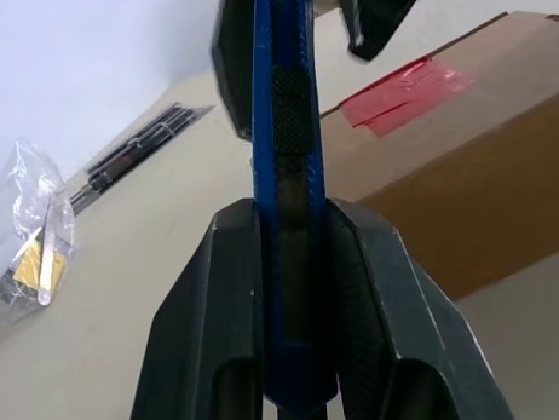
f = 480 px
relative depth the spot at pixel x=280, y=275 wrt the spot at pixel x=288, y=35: -3.0 centimeters
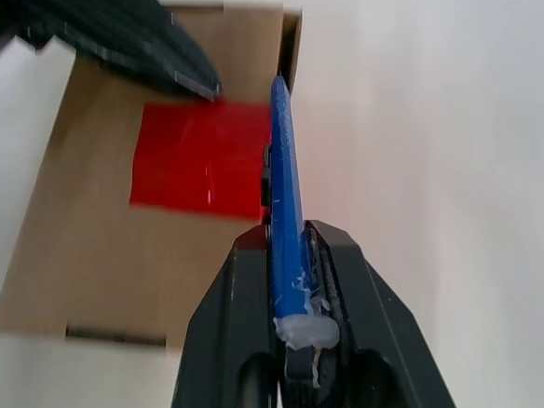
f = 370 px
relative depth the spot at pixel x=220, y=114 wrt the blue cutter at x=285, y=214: 6.3 centimeters
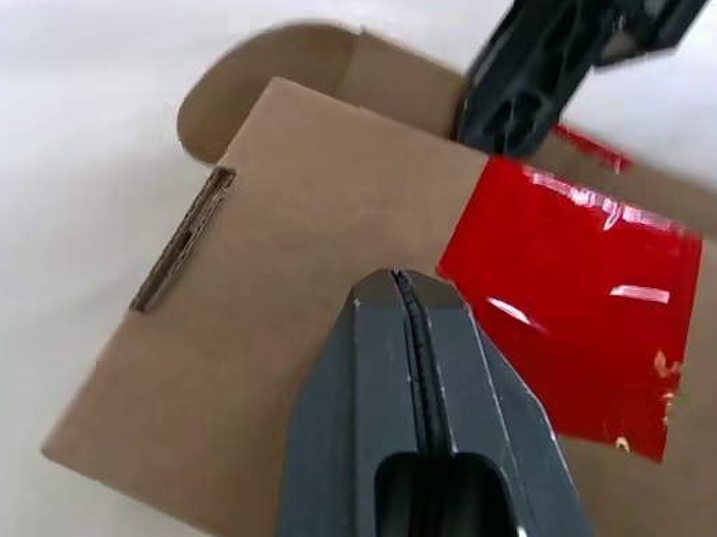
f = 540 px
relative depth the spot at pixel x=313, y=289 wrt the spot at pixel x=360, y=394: 4.1 centimeters
